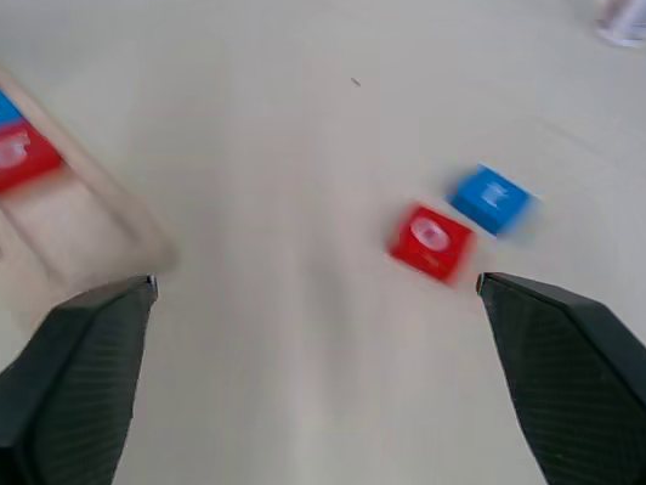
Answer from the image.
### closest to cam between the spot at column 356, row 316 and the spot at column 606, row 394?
The spot at column 606, row 394 is closer.

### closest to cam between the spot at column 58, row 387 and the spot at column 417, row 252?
The spot at column 58, row 387 is closer.

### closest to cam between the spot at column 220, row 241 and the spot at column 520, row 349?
The spot at column 520, row 349 is closer.

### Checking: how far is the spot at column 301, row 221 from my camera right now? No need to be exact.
228 mm from the camera.

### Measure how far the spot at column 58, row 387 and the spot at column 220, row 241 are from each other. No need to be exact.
I get 158 mm.

